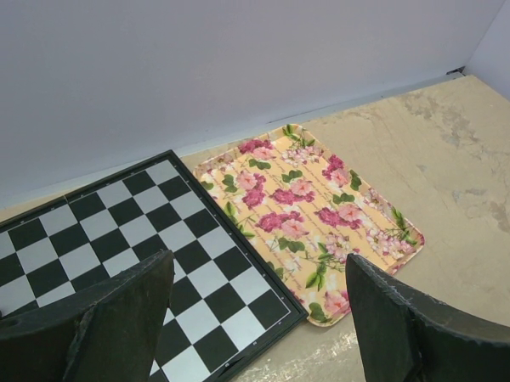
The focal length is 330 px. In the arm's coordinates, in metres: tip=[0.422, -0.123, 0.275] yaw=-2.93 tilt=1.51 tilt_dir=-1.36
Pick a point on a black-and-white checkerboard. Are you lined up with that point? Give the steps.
Black-and-white checkerboard: pixel (231, 307)
Going straight down, the gripper lands at: (251, 378)
Offset right in the picture ≈ -0.025 m
Offset up in the picture ≈ 0.068 m
Picture right, in the arm's axes = (cos(yaw), sin(yaw)) = (cos(-2.93), sin(-2.93)) = (-0.978, -0.210)
Picture up, in the arm's axes = (-sin(yaw), cos(yaw)) = (0.210, -0.978)
Move = offset right × picture right + offset up × picture up = -0.025 × (-0.978, -0.210) + 0.068 × (0.210, -0.978) = (0.039, -0.061) m
Goal = tip + move = (0.422, -0.123) + (0.039, -0.061) = (0.461, -0.184) m
Distance to move = √(0.039² + (-0.061)²) = 0.072 m
Lined up (within 0.02 m)? 0.072 ≥ 0.02, so no
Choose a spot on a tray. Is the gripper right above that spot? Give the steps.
Tray: pixel (304, 210)
Going straight down, the gripper lands at: (251, 378)
Offset right in the picture ≈ 0.068 m
Offset up in the picture ≈ 0.221 m
Picture right, in the arm's axes = (cos(yaw), sin(yaw)) = (cos(-2.93), sin(-2.93)) = (-0.978, -0.210)
Picture up, in the arm's axes = (-sin(yaw), cos(yaw)) = (0.210, -0.978)
Move = offset right × picture right + offset up × picture up = 0.068 × (-0.978, -0.210) + 0.221 × (0.210, -0.978) = (-0.020, -0.230) m
Goal = tip + move = (0.422, -0.123) + (-0.020, -0.230) = (0.402, -0.353) m
Distance to move = √((-0.020)² + (-0.230)²) = 0.231 m
Lined up (within 0.02 m)? 0.231 ≥ 0.02, so no
